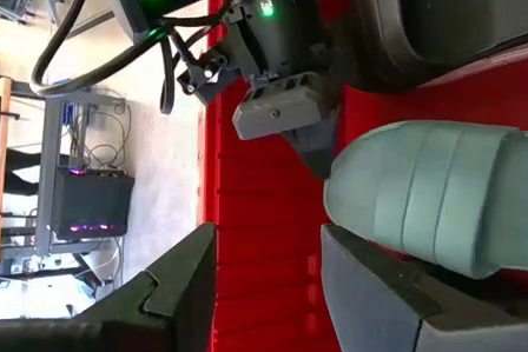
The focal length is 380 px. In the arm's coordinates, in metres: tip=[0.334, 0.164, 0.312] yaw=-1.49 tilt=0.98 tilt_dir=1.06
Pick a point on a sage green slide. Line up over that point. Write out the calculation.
Sage green slide: pixel (489, 201)
Spot straight below the gripper: (509, 233)
Offset right in the image ≈ -0.006 m
Offset up in the image ≈ 0.020 m
Image right, in the arm's axes = (cos(yaw), sin(yaw)) = (cos(-1.49), sin(-1.49)) = (0.081, -0.997)
Image up, in the arm's axes = (-sin(yaw), cos(yaw)) = (0.997, 0.081)
Move = offset right × image right + offset up × image up = -0.006 × (0.081, -0.997) + 0.020 × (0.997, 0.081) = (0.019, 0.008) m
Goal = tip + move = (0.334, 0.164) + (0.019, 0.008) = (0.353, 0.172) m
Length of the move = √(0.019² + 0.008²) = 0.021 m
Already lined up (within 0.02 m)? 0.021 ≥ 0.02, so no
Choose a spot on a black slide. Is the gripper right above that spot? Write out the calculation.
Black slide: pixel (440, 13)
Spot straight below the gripper: (509, 233)
Offset right in the image ≈ -0.037 m
Offset up in the image ≈ 0.170 m
Image right, in the arm's axes = (cos(yaw), sin(yaw)) = (cos(-1.49), sin(-1.49)) = (0.081, -0.997)
Image up, in the arm's axes = (-sin(yaw), cos(yaw)) = (0.997, 0.081)
Move = offset right × image right + offset up × image up = -0.037 × (0.081, -0.997) + 0.170 × (0.997, 0.081) = (0.166, 0.051) m
Goal = tip + move = (0.334, 0.164) + (0.166, 0.051) = (0.500, 0.215) m
Length of the move = √(0.166² + 0.051²) = 0.174 m
Lined up (within 0.02 m)? 0.174 ≥ 0.02, so no
